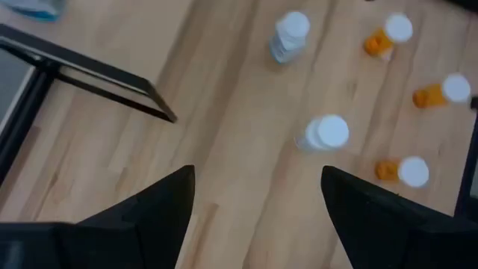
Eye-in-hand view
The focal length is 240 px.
Prompt: Say someone nudges the cap seen at (414,174) straight toward the middle of the picture. Would it slide right or left?
Response: left

Prompt: Sweeping the gripper from the image's right edge toward its left edge, which object does it meet first, the white bottle seen at (293,26) or the cap seen at (414,174)?
Response: the cap

